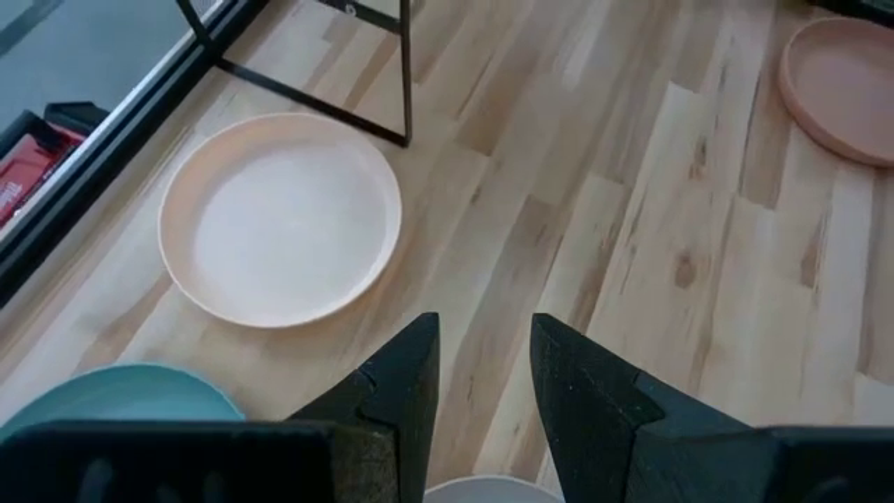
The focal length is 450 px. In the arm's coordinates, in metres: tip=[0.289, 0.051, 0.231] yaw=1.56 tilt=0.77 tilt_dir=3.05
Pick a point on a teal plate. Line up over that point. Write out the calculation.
Teal plate: pixel (126, 398)
Spot straight below the gripper: (439, 414)
Error right in the image ~ -0.221 m
Error up in the image ~ 0.008 m
Image right, in the arm's axes = (cos(yaw), sin(yaw)) = (cos(1.56), sin(1.56)) = (0.011, 1.000)
Image up, in the arm's axes = (-sin(yaw), cos(yaw)) = (-1.000, 0.011)
Move = error right * image right + error up * image up = -0.221 * (0.011, 1.000) + 0.008 * (-1.000, 0.011) = (-0.010, -0.221) m
Target = tip + move = (0.289, 0.051) + (-0.010, -0.221) = (0.279, -0.170) m
Length of the move = sqrt((-0.010)**2 + (-0.221)**2) = 0.221 m
Lined up before the move (within 0.02 m)? 0.221 >= 0.02, so no
